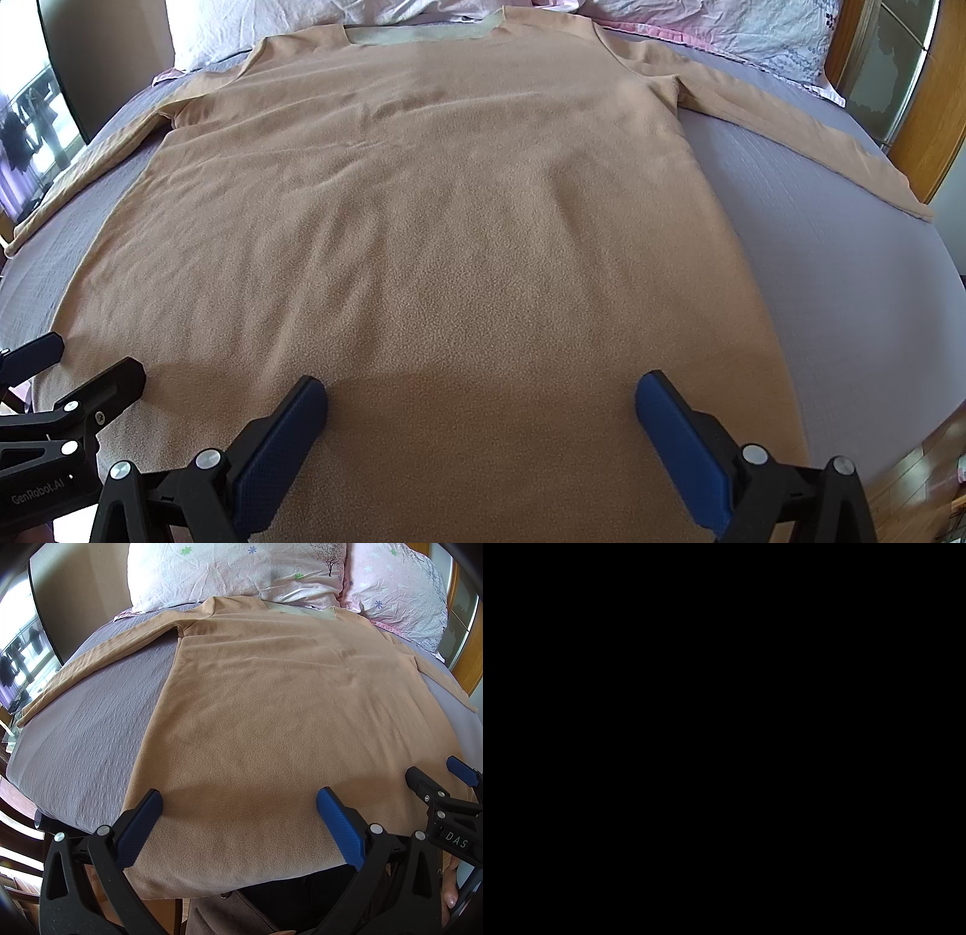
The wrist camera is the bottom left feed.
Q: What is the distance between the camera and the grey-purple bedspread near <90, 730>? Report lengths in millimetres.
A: 151mm
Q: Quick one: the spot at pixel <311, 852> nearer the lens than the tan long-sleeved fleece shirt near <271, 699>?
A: yep
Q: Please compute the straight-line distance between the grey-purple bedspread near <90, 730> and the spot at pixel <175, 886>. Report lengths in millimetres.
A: 169mm
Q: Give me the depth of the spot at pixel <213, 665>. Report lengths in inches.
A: 7.4in
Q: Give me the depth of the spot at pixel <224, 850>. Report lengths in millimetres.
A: 96mm
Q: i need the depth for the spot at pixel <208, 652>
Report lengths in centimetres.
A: 20.0cm
